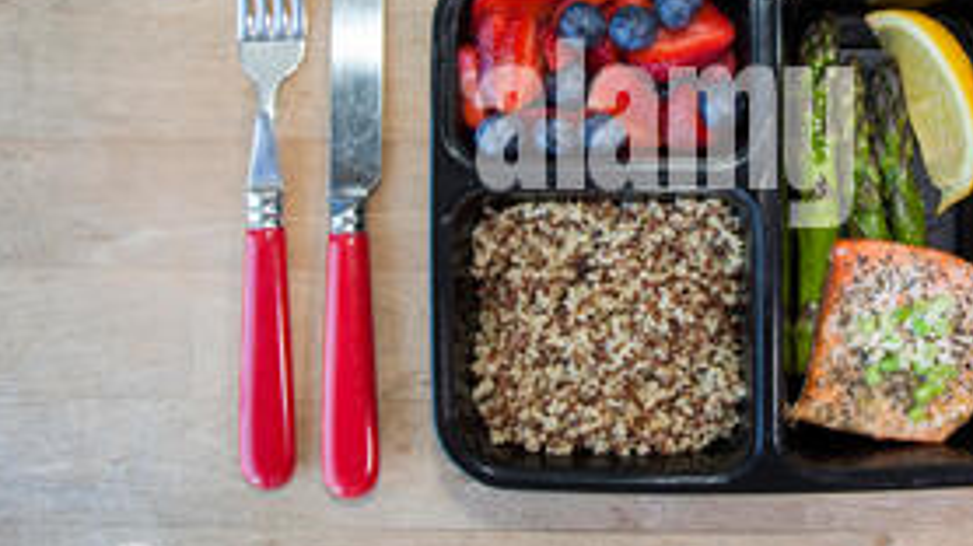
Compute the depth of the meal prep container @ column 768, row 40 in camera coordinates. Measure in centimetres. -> 45.0 centimetres
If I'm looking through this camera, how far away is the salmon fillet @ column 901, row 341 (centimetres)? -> 46.4 centimetres
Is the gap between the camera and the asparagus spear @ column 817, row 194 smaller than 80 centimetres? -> yes
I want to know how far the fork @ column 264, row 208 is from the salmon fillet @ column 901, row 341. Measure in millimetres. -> 235 millimetres
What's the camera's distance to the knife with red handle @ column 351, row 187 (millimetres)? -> 490 millimetres
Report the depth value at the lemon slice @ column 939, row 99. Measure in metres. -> 0.463 metres
